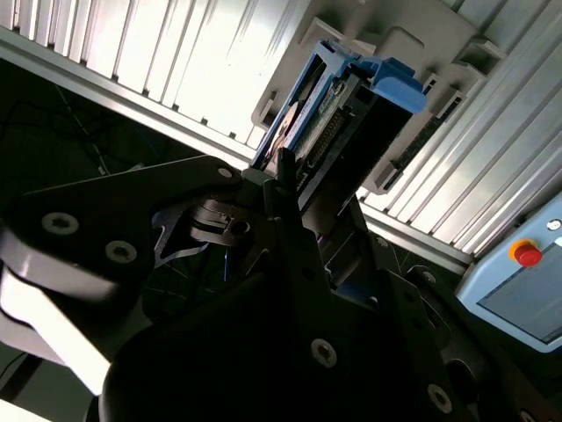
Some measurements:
* **the disk @ column 347, row 98 depth:** 4.7 inches
* **distance between the spot at column 322, row 186 and the disk @ column 347, row 98:** 1.3 inches
* **depth order the red button @ column 527, row 255 vs the spot at column 356, row 244 - farther:** the red button @ column 527, row 255
* **sensor-to-spot at column 247, row 61 distance:** 16.1 inches
